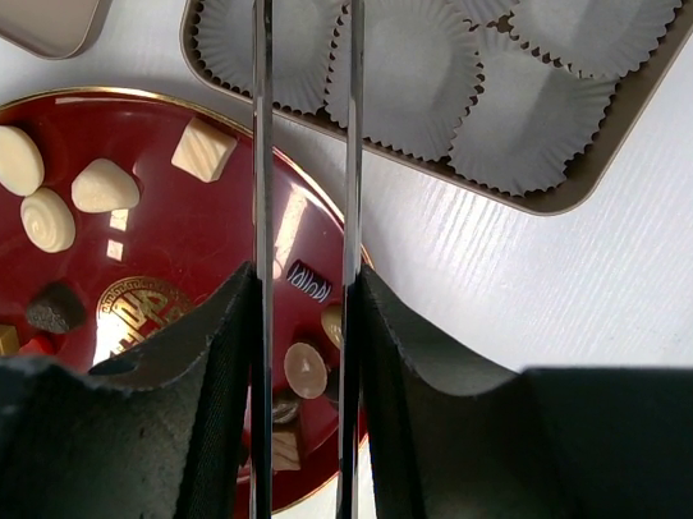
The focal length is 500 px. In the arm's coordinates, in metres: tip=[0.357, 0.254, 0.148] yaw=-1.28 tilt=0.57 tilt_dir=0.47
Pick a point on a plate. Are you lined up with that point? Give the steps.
Plate: at (141, 263)
Spot straight below the gripper: (337, 171)
Error right in the picture: about -0.116 m
Error up in the picture: about -0.060 m
Picture right, in the arm's axes = (cos(yaw), sin(yaw)) = (cos(-1.28), sin(-1.28)) = (0.287, -0.958)
Picture up, in the arm's axes = (-sin(yaw), cos(yaw)) = (0.958, 0.287)
Move = error right * picture right + error up * picture up = -0.116 * (0.287, -0.958) + (-0.060) * (0.958, 0.287) = (-0.091, 0.094) m
Target = tip + move = (0.357, 0.254) + (-0.091, 0.094) = (0.266, 0.348) m
Distance to move = sqrt((-0.091)^2 + 0.094^2) = 0.131 m
Lined up (within 0.02 m)? 0.131 >= 0.02, so no
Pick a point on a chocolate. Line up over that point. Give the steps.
Chocolate: at (55, 311)
Spot straight below the gripper: (337, 171)
Error right in the picture: about -0.167 m
Error up in the picture: about -0.089 m
Picture right, in the arm's axes = (cos(yaw), sin(yaw)) = (cos(-1.28), sin(-1.28)) = (0.287, -0.958)
Picture up, in the arm's axes = (-sin(yaw), cos(yaw)) = (0.958, 0.287)
Move = error right * picture right + error up * picture up = -0.167 * (0.287, -0.958) + (-0.089) * (0.958, 0.287) = (-0.133, 0.134) m
Target = tip + move = (0.357, 0.254) + (-0.133, 0.134) = (0.224, 0.388) m
Distance to move = sqrt((-0.133)^2 + 0.134^2) = 0.189 m
Lined up to begin with (within 0.02 m)? 0.189 >= 0.02, so no
